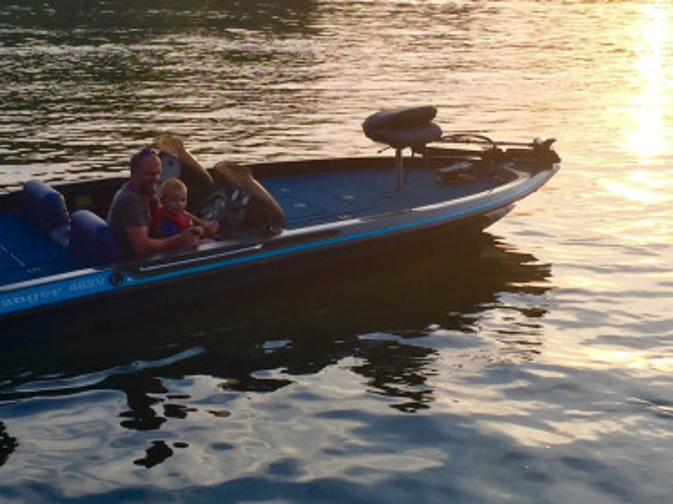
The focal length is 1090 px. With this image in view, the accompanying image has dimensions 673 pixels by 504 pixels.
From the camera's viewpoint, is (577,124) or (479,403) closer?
(479,403)

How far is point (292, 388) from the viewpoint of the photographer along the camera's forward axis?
10309 millimetres

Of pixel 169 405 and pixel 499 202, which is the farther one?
pixel 499 202

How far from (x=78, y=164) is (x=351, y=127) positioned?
22.3 ft

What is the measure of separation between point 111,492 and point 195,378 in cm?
230

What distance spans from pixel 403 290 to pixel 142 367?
147 inches

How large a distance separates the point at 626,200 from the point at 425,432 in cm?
903

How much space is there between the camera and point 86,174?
1852 centimetres

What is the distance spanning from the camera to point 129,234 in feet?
36.2

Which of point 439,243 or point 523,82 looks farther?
point 523,82

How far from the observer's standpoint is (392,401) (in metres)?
10.1

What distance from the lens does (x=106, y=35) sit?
4233cm

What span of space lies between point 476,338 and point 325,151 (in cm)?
998

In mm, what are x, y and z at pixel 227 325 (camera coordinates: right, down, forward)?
(-1178, 788, 11763)

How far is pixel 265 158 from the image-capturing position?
66.2ft

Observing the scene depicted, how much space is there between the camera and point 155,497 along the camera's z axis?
820 centimetres

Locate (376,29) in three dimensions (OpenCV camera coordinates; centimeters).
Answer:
(173, -968, 4705)

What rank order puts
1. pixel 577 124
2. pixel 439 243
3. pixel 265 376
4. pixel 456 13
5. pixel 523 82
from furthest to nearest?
pixel 456 13, pixel 523 82, pixel 577 124, pixel 439 243, pixel 265 376

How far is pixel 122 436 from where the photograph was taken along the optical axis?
9.20m

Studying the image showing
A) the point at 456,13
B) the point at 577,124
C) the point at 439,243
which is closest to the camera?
the point at 439,243

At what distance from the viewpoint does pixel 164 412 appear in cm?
968

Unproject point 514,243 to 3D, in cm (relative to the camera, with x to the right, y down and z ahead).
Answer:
(241, -12, 1497)

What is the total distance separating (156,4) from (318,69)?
27.5 m
